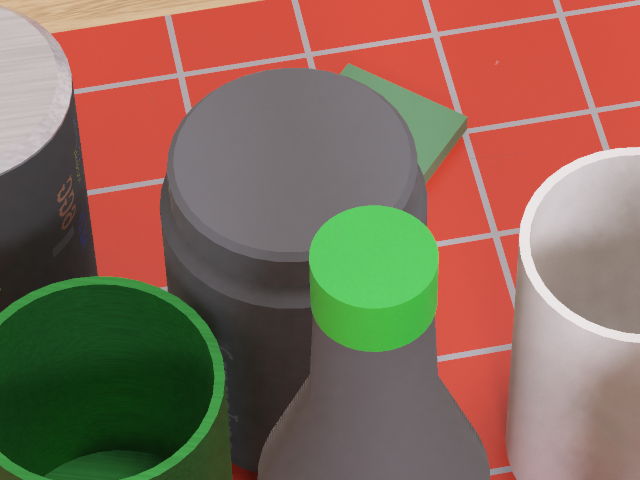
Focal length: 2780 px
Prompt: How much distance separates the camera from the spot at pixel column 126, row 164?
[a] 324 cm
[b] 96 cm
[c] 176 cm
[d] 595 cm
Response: b

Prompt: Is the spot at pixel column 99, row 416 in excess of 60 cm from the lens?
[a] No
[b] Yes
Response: b

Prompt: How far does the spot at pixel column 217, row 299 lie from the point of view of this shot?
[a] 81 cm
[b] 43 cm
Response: a

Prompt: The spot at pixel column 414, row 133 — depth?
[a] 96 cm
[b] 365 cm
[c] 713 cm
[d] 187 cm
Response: a

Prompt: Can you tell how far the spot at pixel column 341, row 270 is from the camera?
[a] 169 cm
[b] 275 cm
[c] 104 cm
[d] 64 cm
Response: d

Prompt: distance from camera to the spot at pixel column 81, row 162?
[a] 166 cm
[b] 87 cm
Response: b

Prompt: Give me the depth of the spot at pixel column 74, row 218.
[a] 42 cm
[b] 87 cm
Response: b

